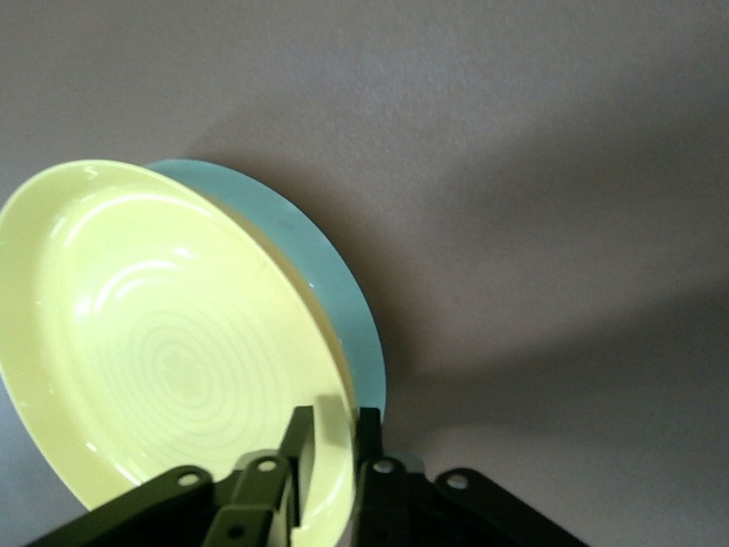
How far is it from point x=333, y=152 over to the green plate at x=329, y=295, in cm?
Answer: 5.4 centimeters
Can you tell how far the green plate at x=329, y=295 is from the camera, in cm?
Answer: 17.2 centimeters
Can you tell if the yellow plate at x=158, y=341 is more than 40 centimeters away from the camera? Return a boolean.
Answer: false
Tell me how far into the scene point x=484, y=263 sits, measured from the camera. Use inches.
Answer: 6.0 inches
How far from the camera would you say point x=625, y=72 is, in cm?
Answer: 12.3 centimeters
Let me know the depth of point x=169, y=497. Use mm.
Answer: 103 millimeters
